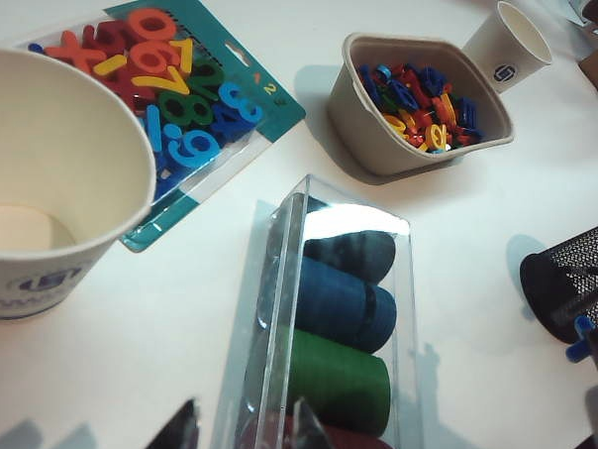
[request] The container located at (374, 144), relative to the gripper: left side or right side? Answer in a sentence.
[reply] To reach the container located at (374, 144), the hand has to go right.
[request] How far past the fingertips, in the pointing direction, is the container located at (374, 144)? [inches] Answer in a sentence.
[reply] In the gripper's forward direction, the gap from the tips to the container located at (374, 144) measures 9.5 in.
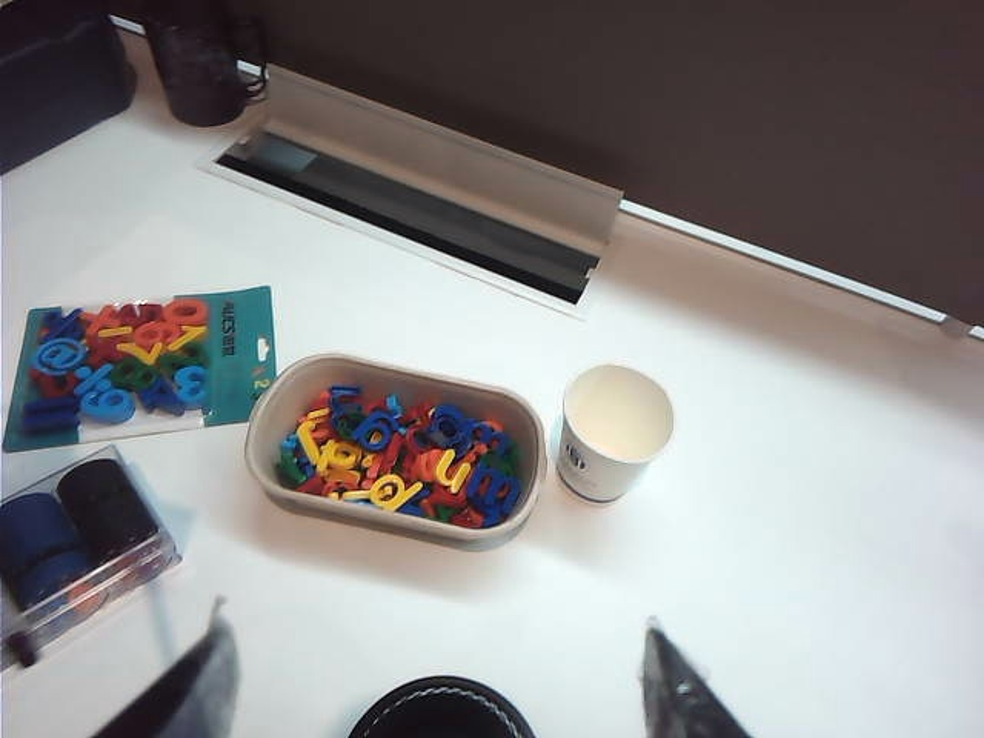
[request] The container located at (274, 415), relative to the gripper: left side or right side? Answer in a sentence.
[reply] To reach the container located at (274, 415), the hand has to go left.
[request] How far past the fingertips, in the pointing direction, is the container located at (274, 415)? [inches] Answer in a sentence.
[reply] In the gripper's forward direction, the gap from the tips to the container located at (274, 415) measures 12.4 in.
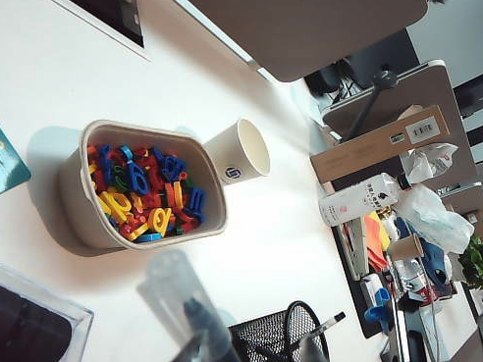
[request] The white paper cup located at (239, 150), relative to the gripper: left side or right side? Answer in a sentence.
[reply] To reach the white paper cup located at (239, 150), the hand has to go left.
[request] How far past the fingertips, in the pointing direction, is the container located at (92, 228)? [inches] Answer in a sentence.
[reply] In the gripper's forward direction, the gap from the tips to the container located at (92, 228) measures 8.3 in.
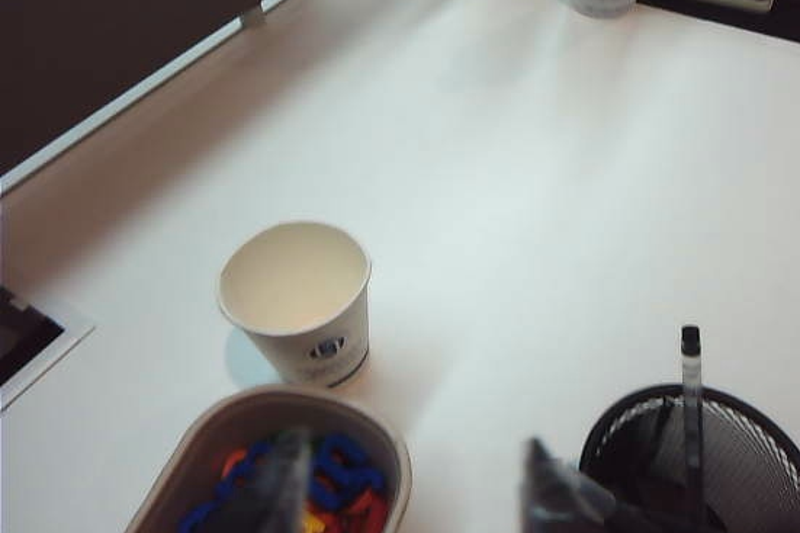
[request] The white paper cup, relative to the gripper: left side or right side? Answer in a sentence.
[reply] To reach the white paper cup, the hand has to go left.
[request] How far past the fingertips, in the pointing direction, is the white paper cup? [inches] Answer in a sentence.
[reply] In the gripper's forward direction, the gap from the tips to the white paper cup measures 8.4 in.
